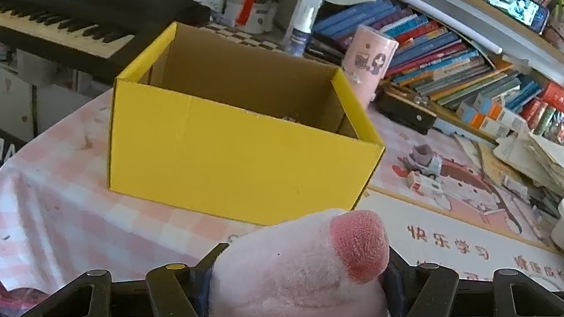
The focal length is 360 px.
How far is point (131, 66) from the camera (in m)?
0.282
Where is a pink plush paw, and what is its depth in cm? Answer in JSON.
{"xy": [302, 289], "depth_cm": 10.2}
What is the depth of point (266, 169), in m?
0.315
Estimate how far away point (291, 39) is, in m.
0.651
